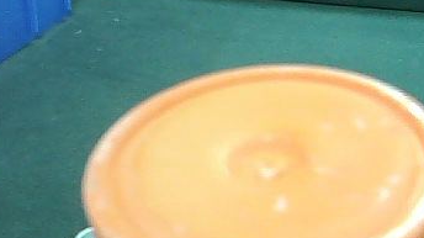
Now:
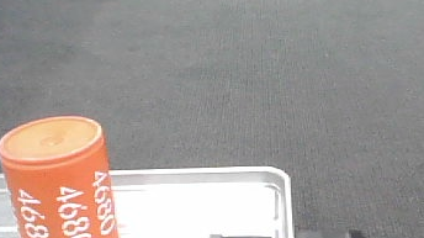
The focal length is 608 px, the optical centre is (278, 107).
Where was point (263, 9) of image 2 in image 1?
[364, 67]
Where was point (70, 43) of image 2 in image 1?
hidden
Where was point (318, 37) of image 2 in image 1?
hidden
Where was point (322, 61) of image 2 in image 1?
hidden
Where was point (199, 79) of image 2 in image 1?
hidden
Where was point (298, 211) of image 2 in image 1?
out of view
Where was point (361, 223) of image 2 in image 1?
out of view
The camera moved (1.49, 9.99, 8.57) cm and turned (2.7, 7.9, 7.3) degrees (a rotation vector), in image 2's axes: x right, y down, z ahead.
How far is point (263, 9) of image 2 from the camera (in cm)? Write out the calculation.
In image 1: (364, 67)
Lens distortion: small
Corrected for the turn = (364, 67) rotated by (-2.7, -7.9, -7.3) degrees = (276, 91)
Disparity in y = 91 - 9 = 82 px
Pixels from centre = 91 - 107 = -16 px
Depth = (focal length × move down - pixels from centre × move ahead) / disparity = (608 × 9.99 - (-16) × 8.57) / 82 = (6073.92 - (-137.12)) / 82 = 6211.04 / 82 = 75.7 cm
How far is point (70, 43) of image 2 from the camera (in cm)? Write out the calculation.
In image 1: hidden, so can't triangulate
Estimated depth ≈ 65.2 cm
